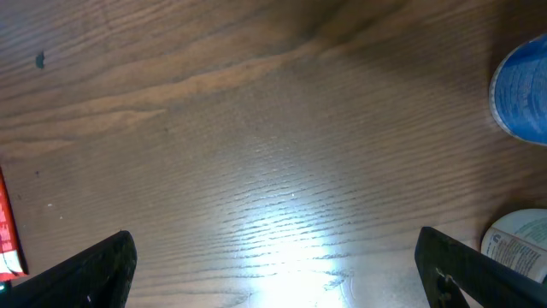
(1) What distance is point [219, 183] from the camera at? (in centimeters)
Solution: 24.4 centimeters.
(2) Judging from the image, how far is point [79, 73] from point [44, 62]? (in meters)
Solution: 0.040 meters.
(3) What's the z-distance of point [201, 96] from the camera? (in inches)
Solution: 9.3 inches.
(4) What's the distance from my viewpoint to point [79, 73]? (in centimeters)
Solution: 25.6 centimeters.
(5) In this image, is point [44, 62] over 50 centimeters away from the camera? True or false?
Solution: False.
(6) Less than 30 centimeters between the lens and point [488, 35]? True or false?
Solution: True.
